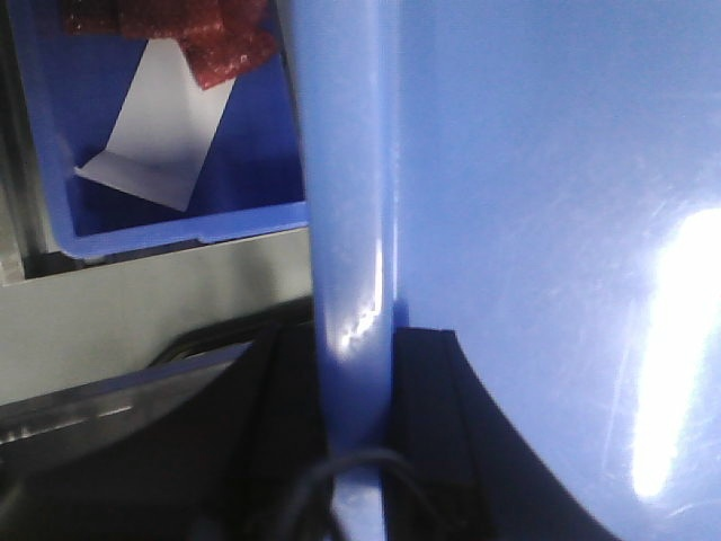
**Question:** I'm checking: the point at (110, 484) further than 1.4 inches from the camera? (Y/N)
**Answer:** Y

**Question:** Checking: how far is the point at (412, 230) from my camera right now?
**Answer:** 14.1 centimeters

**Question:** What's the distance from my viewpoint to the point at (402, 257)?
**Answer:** 14.2 centimeters

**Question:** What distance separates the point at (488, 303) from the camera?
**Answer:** 14.8 centimeters

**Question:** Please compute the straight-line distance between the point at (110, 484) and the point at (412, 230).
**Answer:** 9.6 centimeters

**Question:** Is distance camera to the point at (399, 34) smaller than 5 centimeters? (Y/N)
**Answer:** N

